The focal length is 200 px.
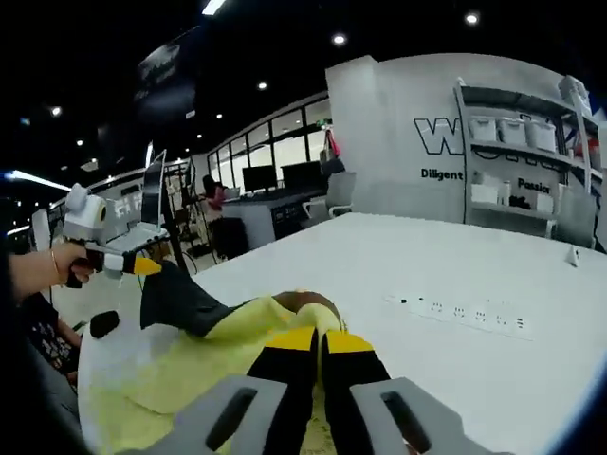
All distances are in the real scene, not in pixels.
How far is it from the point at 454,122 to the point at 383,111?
2.949 ft

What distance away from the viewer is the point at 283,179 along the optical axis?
3750 mm

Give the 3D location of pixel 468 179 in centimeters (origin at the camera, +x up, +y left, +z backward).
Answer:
(51.1, -134.9, -133.7)

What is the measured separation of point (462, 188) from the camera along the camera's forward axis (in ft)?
5.990

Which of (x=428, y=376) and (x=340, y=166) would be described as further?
(x=340, y=166)

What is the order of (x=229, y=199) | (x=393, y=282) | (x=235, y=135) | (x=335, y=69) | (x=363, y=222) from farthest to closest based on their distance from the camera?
(x=235, y=135) > (x=229, y=199) > (x=335, y=69) > (x=363, y=222) > (x=393, y=282)

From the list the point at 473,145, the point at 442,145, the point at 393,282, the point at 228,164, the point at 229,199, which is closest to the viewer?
the point at 393,282

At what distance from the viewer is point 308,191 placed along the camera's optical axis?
7.971ft

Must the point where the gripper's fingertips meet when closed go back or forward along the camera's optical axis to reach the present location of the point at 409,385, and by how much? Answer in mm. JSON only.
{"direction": "back", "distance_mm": 80}

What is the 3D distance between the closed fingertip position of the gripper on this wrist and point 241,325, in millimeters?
122

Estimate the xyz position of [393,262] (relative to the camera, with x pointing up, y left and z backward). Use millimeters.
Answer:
(-61, -189, -460)

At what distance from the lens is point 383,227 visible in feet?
2.396

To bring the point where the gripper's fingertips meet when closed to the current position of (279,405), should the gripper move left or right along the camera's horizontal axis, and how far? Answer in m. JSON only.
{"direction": "left", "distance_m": 0.022}

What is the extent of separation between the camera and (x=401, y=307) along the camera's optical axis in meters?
0.298

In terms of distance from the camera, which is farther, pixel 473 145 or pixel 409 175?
pixel 409 175

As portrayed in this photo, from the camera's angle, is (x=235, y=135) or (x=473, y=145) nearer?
(x=473, y=145)

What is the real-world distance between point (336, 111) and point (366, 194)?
1.224 meters

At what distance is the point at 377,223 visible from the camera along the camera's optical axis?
0.807m

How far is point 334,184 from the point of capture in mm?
2229

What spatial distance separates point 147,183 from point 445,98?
9.156ft

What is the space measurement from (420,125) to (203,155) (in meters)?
5.966

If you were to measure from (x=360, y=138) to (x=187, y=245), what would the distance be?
353.9 cm

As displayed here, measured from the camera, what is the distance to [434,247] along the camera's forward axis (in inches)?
19.73

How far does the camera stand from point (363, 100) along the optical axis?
2.058 meters

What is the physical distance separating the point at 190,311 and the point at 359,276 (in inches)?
12.99

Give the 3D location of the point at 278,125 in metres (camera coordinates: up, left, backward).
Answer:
(2.395, 0.797, -3.751)

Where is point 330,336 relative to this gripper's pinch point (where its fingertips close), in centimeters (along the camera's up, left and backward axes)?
(0.4, 0.4, 3.5)
